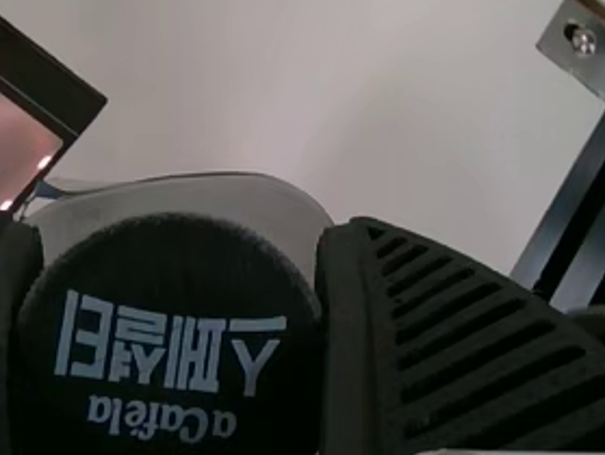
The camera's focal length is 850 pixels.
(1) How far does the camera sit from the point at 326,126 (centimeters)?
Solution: roughly 32.3 cm
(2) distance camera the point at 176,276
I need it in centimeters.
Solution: roughly 10.3 cm
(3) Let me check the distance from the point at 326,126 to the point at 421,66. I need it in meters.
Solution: roughly 0.048 m
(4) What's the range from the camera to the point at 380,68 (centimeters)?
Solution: roughly 33.3 cm
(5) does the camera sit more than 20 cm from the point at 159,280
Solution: no
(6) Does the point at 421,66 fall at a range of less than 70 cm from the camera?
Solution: yes
